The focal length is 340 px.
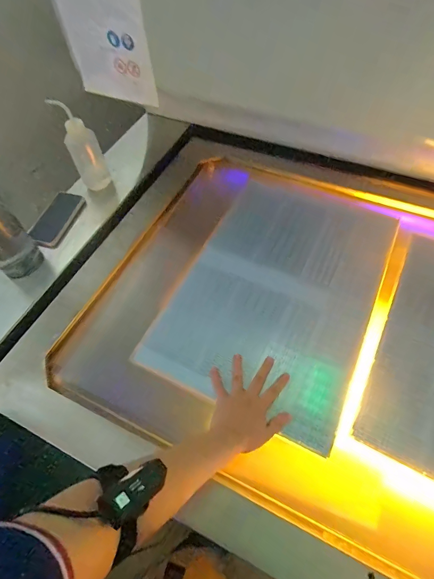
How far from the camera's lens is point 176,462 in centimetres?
48.6

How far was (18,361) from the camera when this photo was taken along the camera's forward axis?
665 millimetres

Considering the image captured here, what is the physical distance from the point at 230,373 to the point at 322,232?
1.537 ft

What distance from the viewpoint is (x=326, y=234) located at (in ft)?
2.892

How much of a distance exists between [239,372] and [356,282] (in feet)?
1.161

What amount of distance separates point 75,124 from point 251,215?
18.85 inches

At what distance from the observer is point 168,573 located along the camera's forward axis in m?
0.460

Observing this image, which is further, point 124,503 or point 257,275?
point 257,275

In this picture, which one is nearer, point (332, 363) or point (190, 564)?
point (190, 564)

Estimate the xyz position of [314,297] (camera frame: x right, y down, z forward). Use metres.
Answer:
(0.223, 0.019, 0.773)

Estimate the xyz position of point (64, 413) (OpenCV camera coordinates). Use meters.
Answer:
(-0.266, 0.215, 0.586)

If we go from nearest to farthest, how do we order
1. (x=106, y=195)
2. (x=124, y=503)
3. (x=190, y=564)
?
1. (x=124, y=503)
2. (x=190, y=564)
3. (x=106, y=195)

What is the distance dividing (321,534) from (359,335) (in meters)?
0.354

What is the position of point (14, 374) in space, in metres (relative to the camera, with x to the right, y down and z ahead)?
(-0.390, 0.164, 0.650)

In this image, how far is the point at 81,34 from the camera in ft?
2.494

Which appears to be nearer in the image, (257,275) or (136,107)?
(257,275)

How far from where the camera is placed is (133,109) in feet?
3.480

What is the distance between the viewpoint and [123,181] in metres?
1.123

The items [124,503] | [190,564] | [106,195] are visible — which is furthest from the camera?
[106,195]

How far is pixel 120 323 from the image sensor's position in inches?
33.16

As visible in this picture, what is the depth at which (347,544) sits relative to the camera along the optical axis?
50.7cm

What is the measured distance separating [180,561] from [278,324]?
44.4 centimetres

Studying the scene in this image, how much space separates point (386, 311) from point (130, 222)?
64.0 cm
